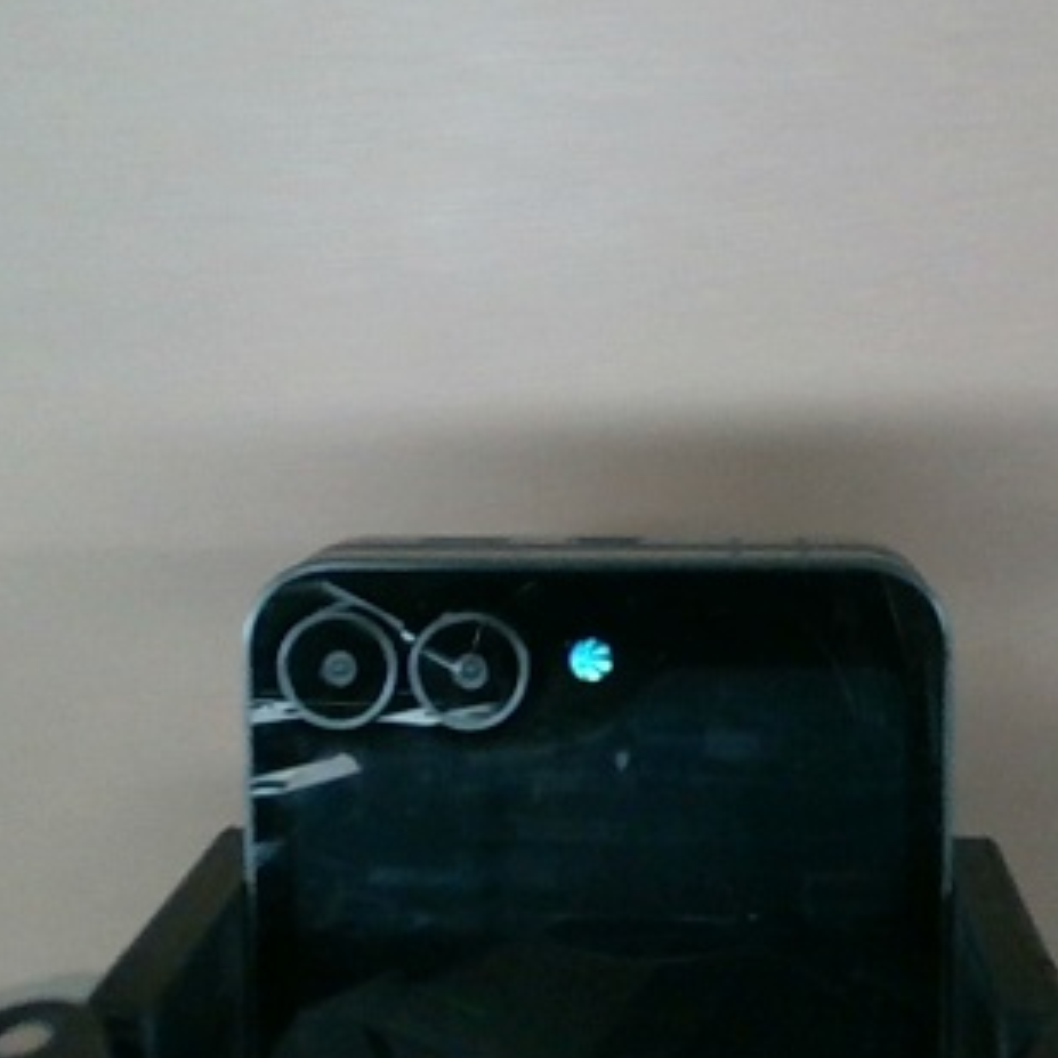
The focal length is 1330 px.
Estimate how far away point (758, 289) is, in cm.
22.2
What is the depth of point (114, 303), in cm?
22.0
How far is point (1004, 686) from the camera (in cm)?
22.9
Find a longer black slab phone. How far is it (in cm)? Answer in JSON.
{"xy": [600, 802], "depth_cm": 13.3}
